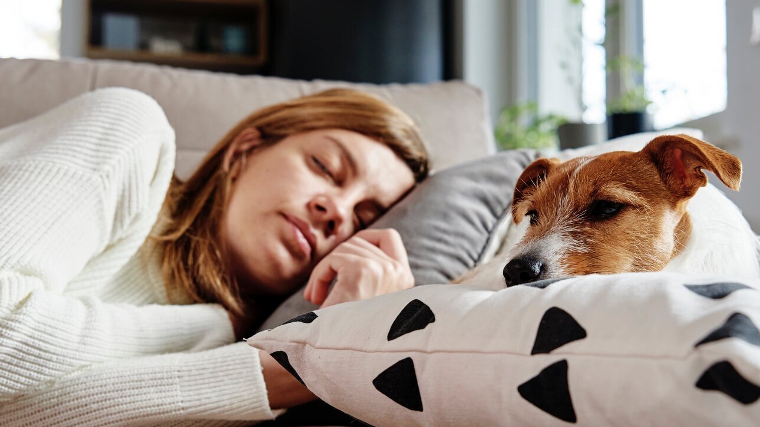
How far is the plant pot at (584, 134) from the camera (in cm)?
232.8
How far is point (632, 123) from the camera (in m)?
2.215
